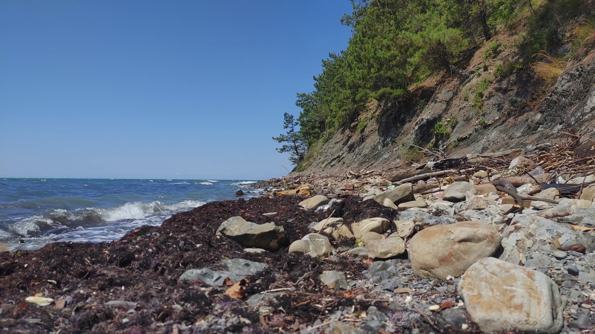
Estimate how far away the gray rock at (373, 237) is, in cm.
494.9
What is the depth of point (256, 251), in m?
4.758
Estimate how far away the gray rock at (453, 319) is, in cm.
253.5
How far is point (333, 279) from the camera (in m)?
3.463
